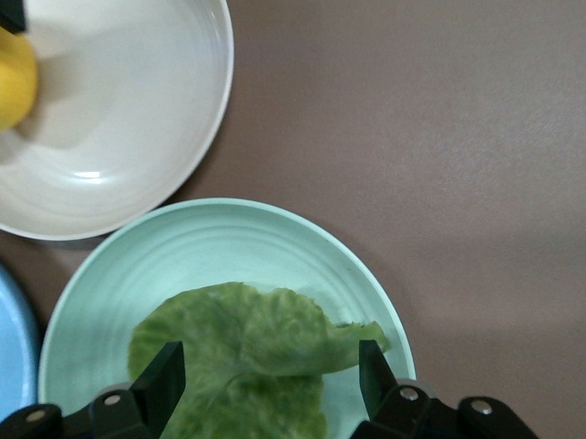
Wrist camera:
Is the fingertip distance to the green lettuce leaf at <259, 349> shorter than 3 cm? Yep
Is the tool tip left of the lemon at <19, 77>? Nope
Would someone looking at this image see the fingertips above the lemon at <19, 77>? Nope
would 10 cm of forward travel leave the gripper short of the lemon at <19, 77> Nope
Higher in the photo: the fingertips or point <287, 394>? The fingertips
